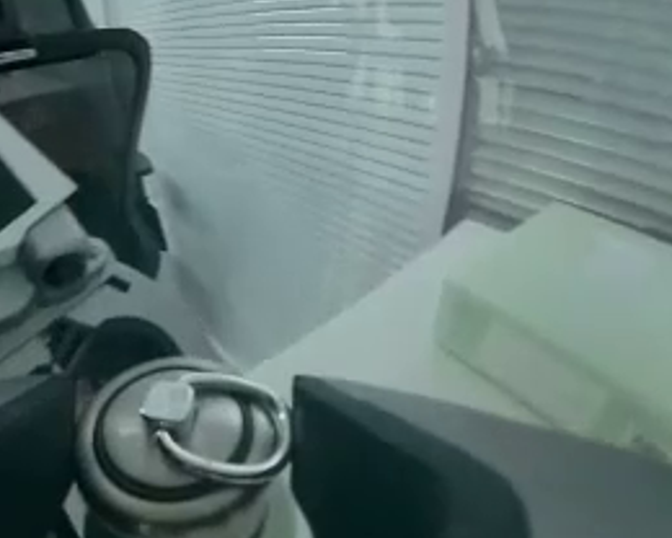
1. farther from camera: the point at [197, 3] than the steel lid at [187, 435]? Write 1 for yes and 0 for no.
1
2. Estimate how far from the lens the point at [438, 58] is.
46.7 cm.
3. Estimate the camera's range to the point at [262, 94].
68.2 cm.
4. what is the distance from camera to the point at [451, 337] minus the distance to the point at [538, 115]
-12.2 cm.
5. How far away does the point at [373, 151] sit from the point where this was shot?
59.4 cm.
